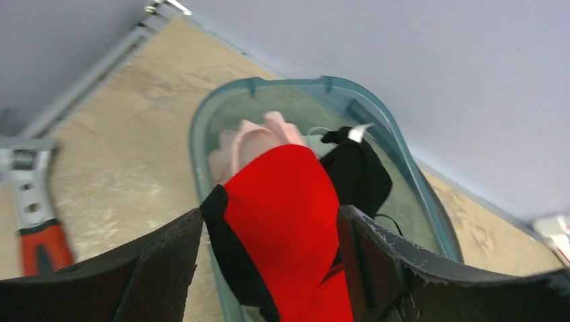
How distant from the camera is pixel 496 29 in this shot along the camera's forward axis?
0.305 meters

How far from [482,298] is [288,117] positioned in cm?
36.7

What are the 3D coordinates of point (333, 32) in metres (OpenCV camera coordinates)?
(0.057, -0.170, 0.372)

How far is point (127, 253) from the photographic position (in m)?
0.087

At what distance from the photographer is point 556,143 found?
1.271 ft

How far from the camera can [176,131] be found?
1.115ft

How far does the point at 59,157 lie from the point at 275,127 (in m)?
0.219

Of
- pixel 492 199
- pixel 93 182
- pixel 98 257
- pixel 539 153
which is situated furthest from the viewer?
pixel 492 199

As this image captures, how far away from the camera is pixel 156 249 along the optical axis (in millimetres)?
94

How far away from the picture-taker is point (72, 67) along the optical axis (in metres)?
0.332

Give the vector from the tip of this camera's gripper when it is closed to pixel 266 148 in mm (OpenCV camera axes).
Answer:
(-12, -38, 103)

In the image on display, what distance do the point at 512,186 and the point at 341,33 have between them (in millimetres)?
386

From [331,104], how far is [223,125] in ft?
0.602

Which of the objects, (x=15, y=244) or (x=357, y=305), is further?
(x=15, y=244)

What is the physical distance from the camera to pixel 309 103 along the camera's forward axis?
40.7 cm

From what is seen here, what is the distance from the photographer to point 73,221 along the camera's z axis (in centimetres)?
27.0

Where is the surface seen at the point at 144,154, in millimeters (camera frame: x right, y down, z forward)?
(-160, -10, 316)

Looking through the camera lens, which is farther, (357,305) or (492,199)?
(492,199)

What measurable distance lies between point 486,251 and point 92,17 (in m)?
0.637

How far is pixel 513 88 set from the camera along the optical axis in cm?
34.9

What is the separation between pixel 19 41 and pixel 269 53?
0.282 metres

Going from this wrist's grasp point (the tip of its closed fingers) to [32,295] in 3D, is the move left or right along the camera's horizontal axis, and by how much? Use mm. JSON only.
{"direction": "left", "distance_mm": 36}

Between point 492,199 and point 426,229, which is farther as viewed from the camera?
point 492,199

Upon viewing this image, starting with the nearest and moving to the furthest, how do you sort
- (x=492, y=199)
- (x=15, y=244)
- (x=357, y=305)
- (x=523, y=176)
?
(x=357, y=305) → (x=15, y=244) → (x=523, y=176) → (x=492, y=199)

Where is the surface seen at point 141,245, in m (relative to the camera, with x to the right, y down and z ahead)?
(-0.048, 0.027, 0.093)

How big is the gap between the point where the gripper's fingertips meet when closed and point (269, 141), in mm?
115

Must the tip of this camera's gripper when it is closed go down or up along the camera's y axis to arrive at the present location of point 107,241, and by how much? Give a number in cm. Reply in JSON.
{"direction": "down", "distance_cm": 4.9}
